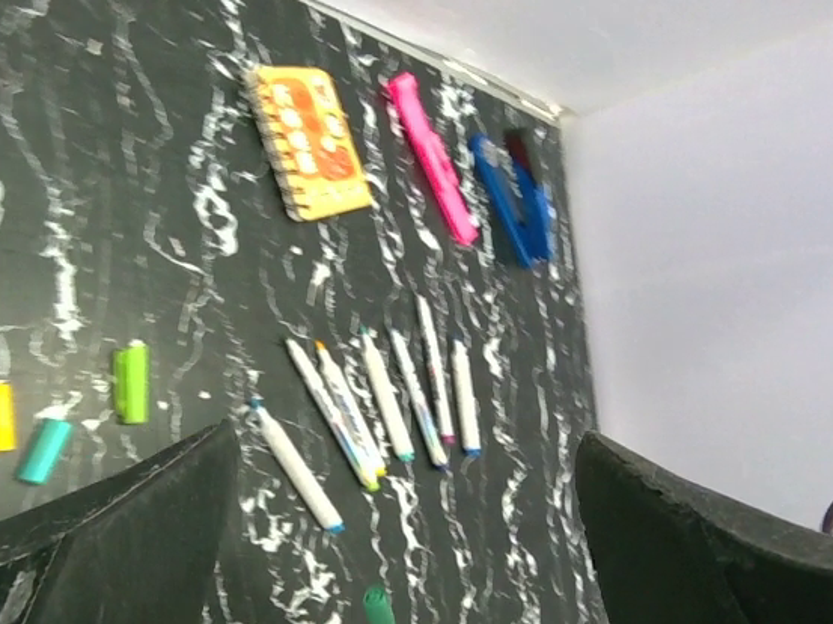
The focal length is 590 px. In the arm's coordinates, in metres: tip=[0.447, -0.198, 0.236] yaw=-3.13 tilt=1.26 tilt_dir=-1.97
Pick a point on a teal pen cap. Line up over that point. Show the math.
Teal pen cap: pixel (53, 436)
Spot straight below the gripper: (60, 457)
Offset right in the picture ~ -0.006 m
Offset up in the picture ~ 0.009 m
Picture right, in the arm's axes = (cos(yaw), sin(yaw)) = (cos(-3.13), sin(-3.13)) = (-1.000, -0.012)
Picture up, in the arm's axes = (-sin(yaw), cos(yaw)) = (0.012, -1.000)
Move = offset right * picture right + offset up * picture up = -0.006 * (-1.000, -0.012) + 0.009 * (0.012, -1.000) = (0.006, -0.009) m
Goal = tip + move = (0.447, -0.198) + (0.006, -0.009) = (0.453, -0.207) m
Distance to move = sqrt(0.006**2 + (-0.009)**2) = 0.011 m
Already lined up (within 0.02 m)? 0.011 < 0.02, so yes
